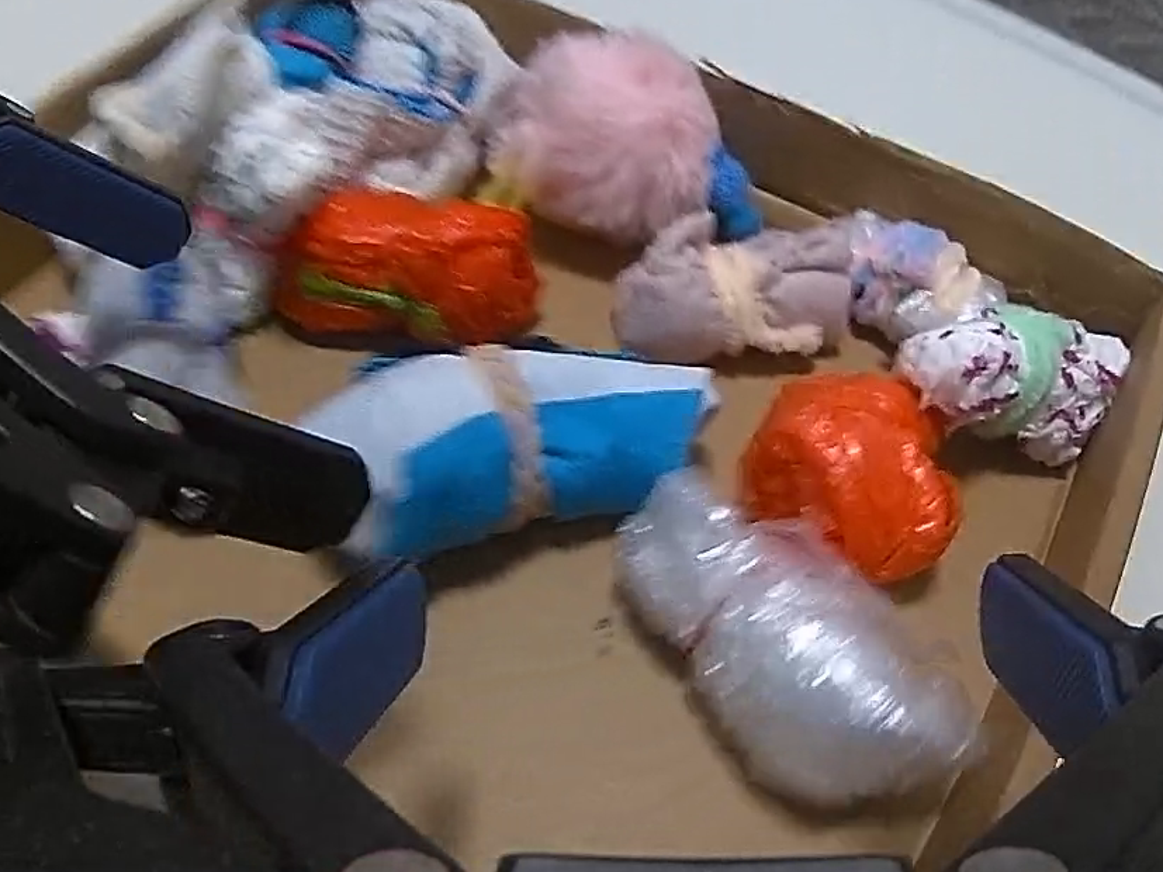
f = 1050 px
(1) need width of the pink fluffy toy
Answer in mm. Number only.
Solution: 63
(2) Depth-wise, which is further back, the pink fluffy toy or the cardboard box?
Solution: pink fluffy toy
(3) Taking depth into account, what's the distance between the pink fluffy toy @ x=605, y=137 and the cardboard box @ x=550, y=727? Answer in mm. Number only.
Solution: 151
